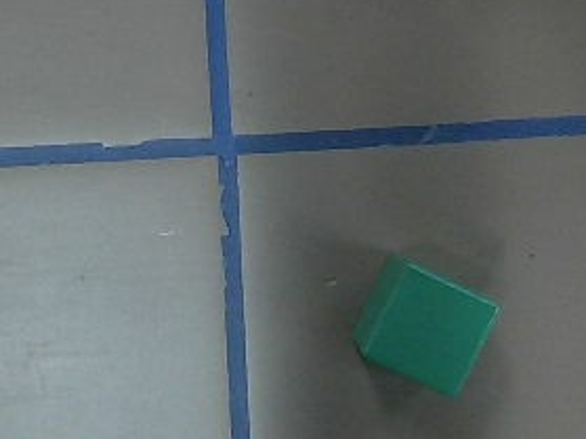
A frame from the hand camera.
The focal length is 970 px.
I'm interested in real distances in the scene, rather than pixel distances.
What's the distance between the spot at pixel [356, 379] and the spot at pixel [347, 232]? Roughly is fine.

approximately 8 cm

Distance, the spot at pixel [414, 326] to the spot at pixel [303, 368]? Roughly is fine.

approximately 8 cm

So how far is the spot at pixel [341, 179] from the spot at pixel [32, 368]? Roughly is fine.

approximately 19 cm

